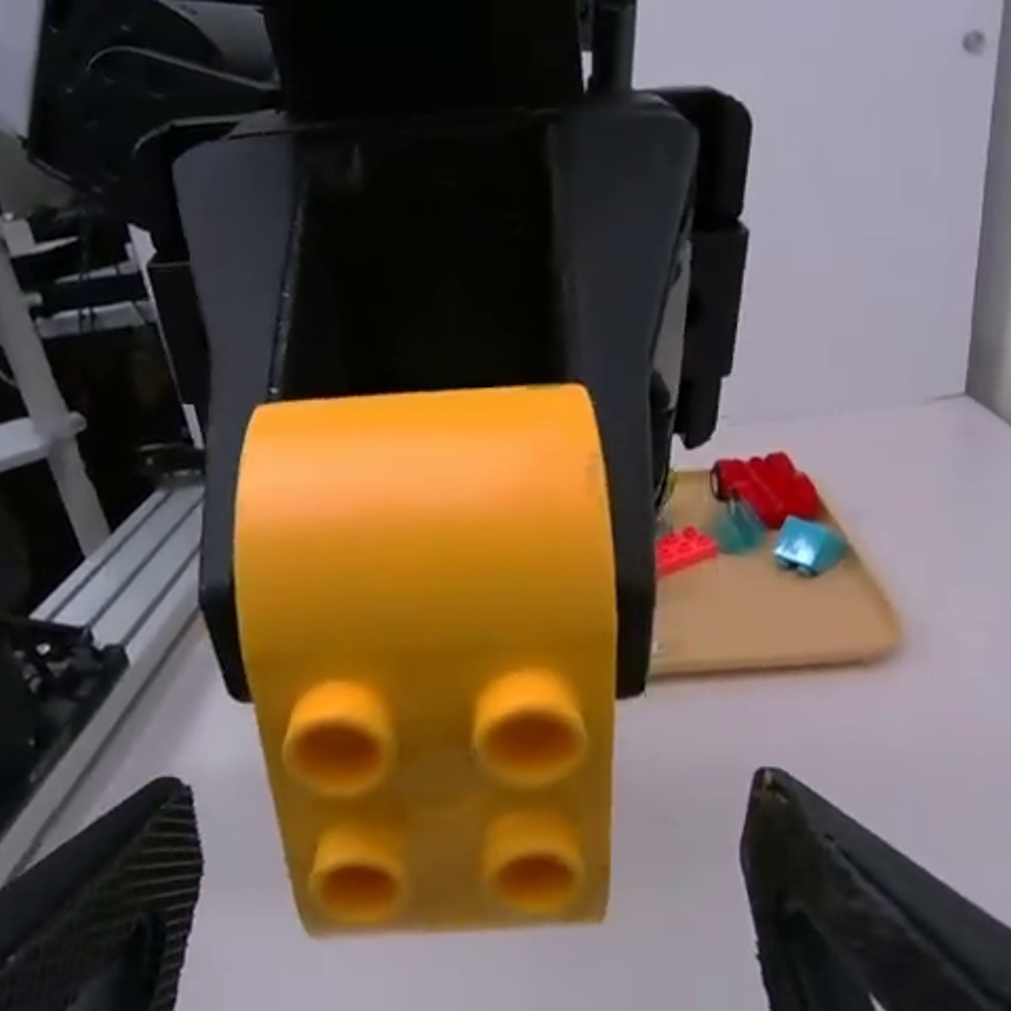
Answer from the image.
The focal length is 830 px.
### Measure the width of the yellow block at (428, 622) from the image. Tell me briefly.
That'd be about 30 millimeters.

### What's the real length of the yellow block at (428, 622), longest dimension? Tell me briefly.
51 millimeters or so.

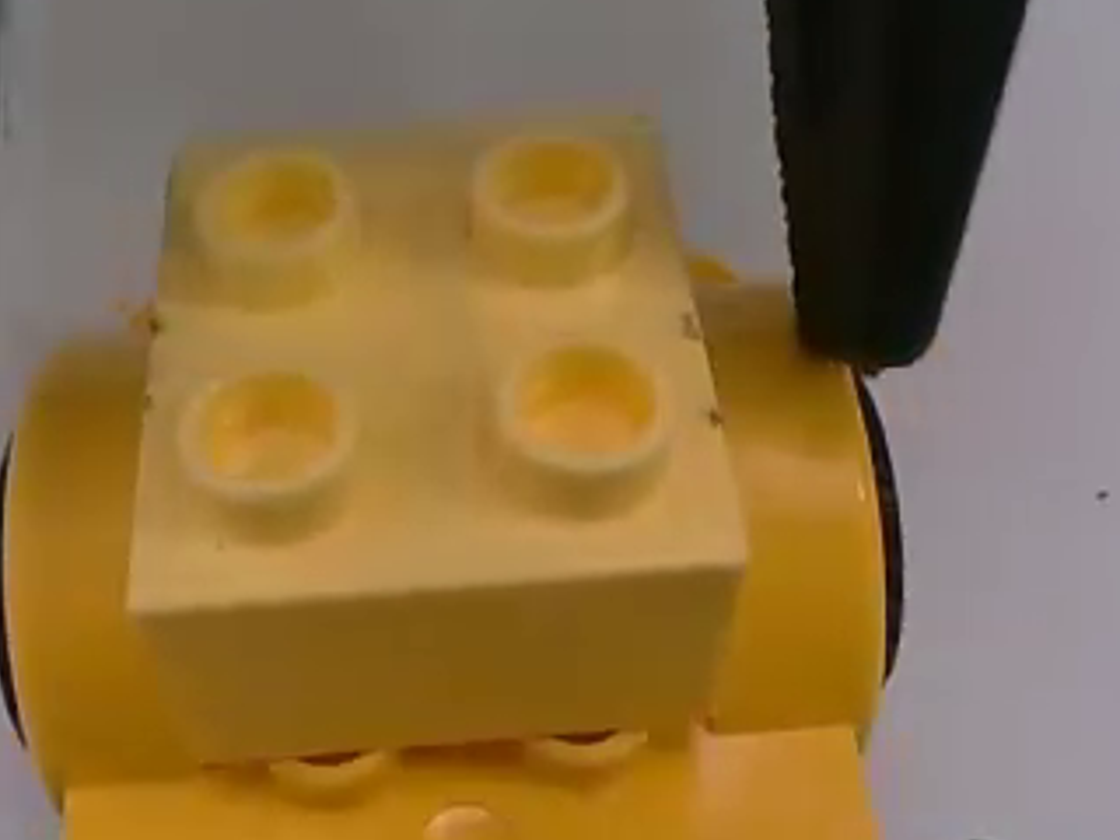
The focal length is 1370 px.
### Measure the width of the block at (439, 512) from the image. Tell me briefly.
That'd be about 31 millimeters.

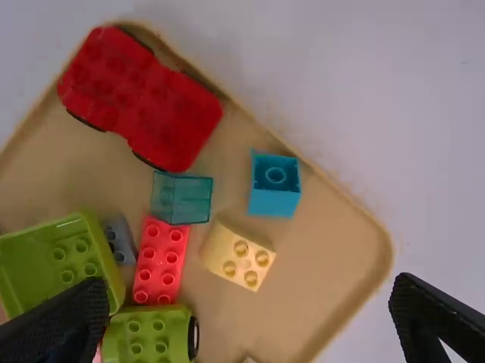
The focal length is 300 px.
### Measure the width of the car at (115, 87) from the image. Tell me briefly.
That'd be about 52 millimeters.

